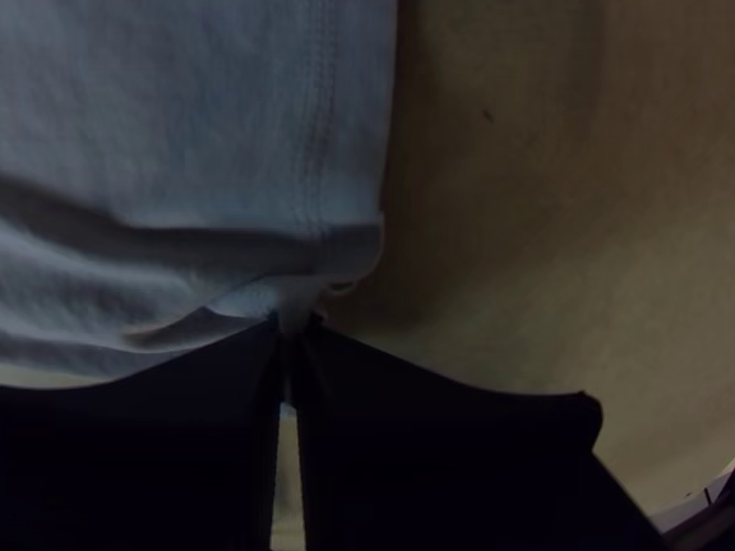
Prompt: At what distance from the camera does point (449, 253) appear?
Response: 0.111 metres from the camera.

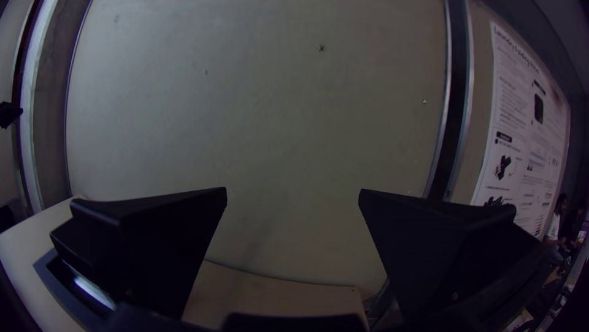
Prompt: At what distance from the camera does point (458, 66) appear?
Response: 0.460 metres from the camera.

